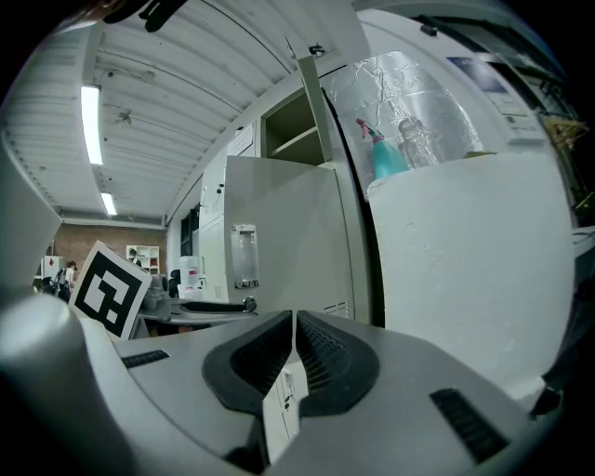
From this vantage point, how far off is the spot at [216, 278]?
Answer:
Roughly 638 millimeters
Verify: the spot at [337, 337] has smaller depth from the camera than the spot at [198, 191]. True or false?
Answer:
True
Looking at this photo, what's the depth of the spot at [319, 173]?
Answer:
Roughly 304 millimeters
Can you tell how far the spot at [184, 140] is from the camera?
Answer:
Roughly 1417 millimeters
